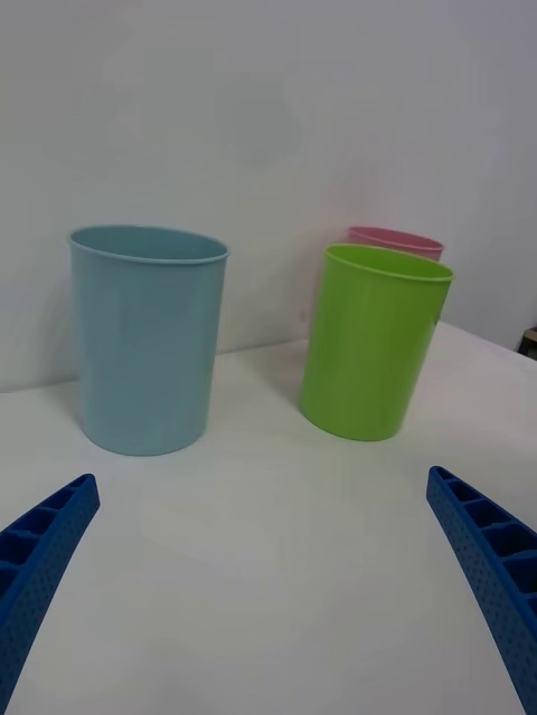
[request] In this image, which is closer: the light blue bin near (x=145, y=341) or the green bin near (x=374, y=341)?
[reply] light blue bin
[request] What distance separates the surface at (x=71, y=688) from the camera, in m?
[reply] 0.272
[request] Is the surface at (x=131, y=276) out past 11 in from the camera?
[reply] Yep.
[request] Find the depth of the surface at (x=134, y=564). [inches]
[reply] 14.2
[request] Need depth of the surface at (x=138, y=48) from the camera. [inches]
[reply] 19.2
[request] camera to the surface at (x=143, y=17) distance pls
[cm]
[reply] 48.0
